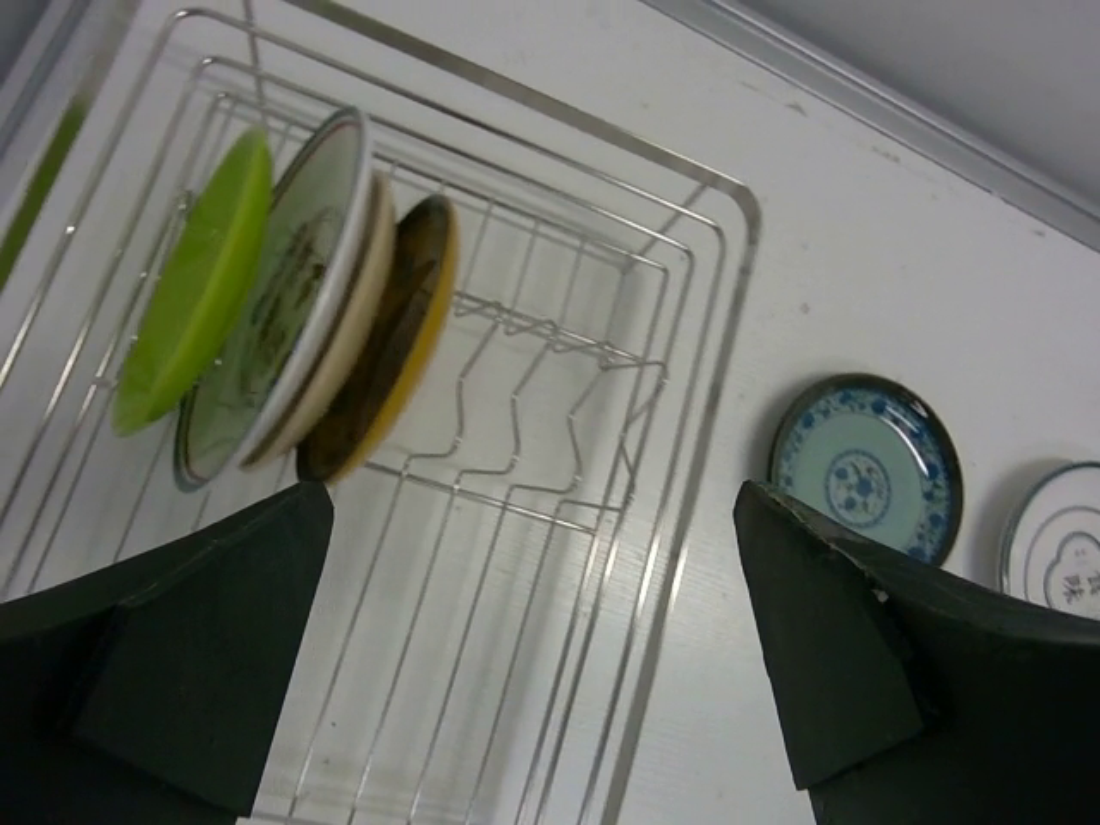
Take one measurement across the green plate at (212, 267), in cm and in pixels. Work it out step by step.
Physical size ≈ 12.7 cm
Edge pixels: (144, 427), (266, 137)
Size in the image = √((266 - 144)² + (427 - 137)²) = 315 px
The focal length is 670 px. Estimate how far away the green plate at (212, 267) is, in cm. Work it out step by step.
Distance = focal length × physical size / size in the image = 670 × 12.7 / 315 = 27.0 cm
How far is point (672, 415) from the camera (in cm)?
43.6
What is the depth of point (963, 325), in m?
0.503
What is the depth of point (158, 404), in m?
0.263
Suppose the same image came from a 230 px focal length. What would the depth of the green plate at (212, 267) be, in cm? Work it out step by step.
Distance = focal length × physical size / size in the image = 230 × 12.7 / 315 = 9.3 cm
